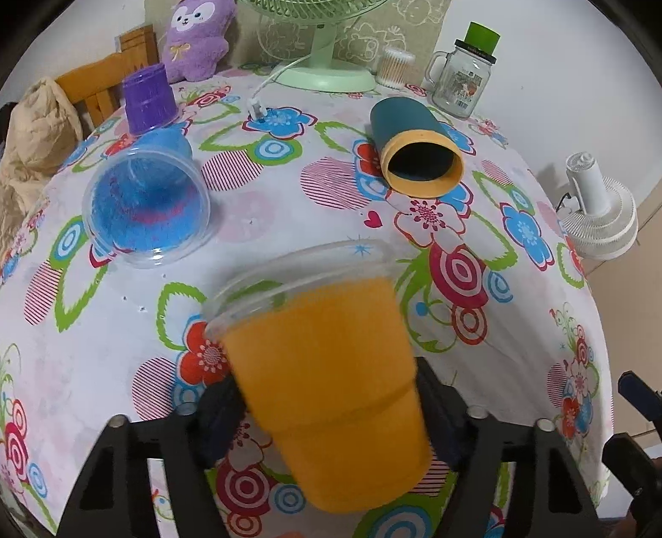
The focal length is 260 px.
Operator: delta depth the spot at pixel [468, 132] vs the spot at pixel [531, 424]?
Robot: 0.211 m
Operator: Tell which is farther away: the spot at pixel [142, 148] or the spot at pixel [453, 336].
Robot: the spot at pixel [453, 336]
Operator: does the spot at pixel [111, 280] exceed 0.3 m in distance from the camera
Yes or no?
Robot: no
Operator: Which is farther away in this picture, the spot at pixel [224, 414] or the spot at pixel [269, 102]?
Robot: the spot at pixel [269, 102]
Operator: The spot at pixel [453, 336] is how far from the spot at pixel [111, 280]?
Robot: 0.225 m
Operator: How much distance lies between the spot at pixel [142, 148] and the spot at pixel [468, 132], point to point?
Robot: 0.415 m
